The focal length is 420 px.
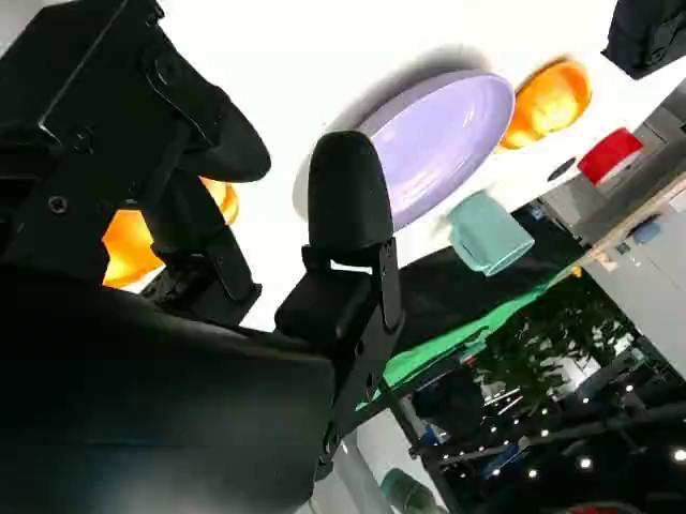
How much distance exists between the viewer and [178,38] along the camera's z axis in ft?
0.625
